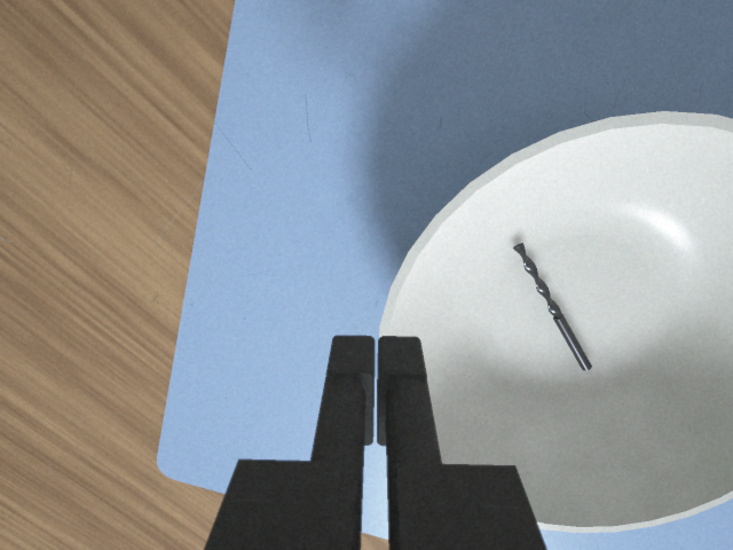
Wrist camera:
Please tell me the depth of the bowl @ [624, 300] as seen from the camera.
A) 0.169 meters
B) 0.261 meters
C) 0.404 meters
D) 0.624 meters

A

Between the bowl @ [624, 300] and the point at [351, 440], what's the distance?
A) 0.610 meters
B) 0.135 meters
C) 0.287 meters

B

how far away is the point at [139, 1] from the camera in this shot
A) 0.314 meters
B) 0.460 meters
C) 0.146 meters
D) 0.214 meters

C

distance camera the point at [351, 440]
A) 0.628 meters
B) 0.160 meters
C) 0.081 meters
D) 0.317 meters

C

